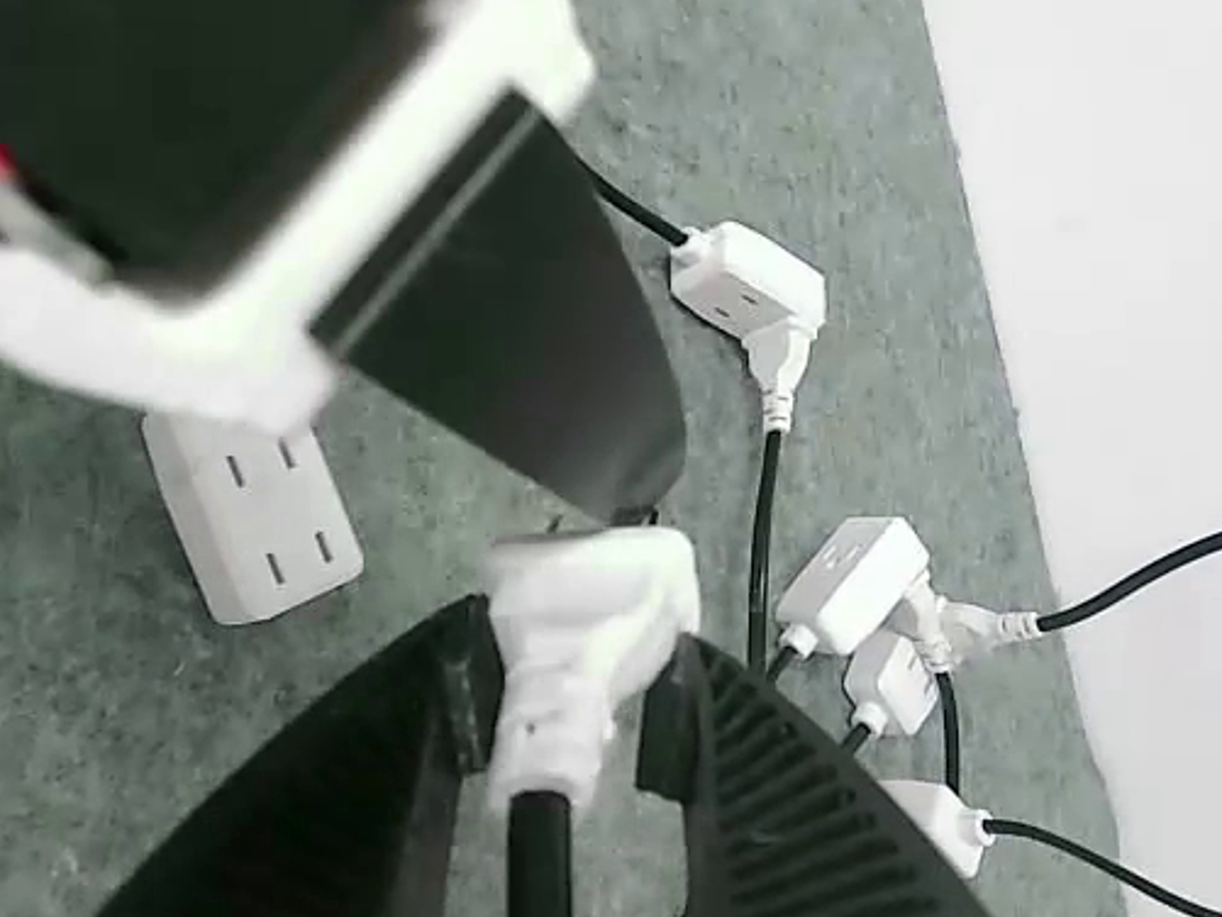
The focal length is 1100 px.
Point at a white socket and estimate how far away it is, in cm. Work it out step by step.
Location: (259, 515)
Edge pixels: (177, 530), (329, 471)
Apparent size = sqrt((329 - 177)^2 + (530 - 471)^2) = 163 px
Real size: about 3.4 cm
Distance from the camera = focal length * real size / apparent size = 1100 * 3.4 / 163 = 22.9 cm
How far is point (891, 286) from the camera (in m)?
0.45
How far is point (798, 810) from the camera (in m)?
0.10
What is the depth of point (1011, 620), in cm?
37.3
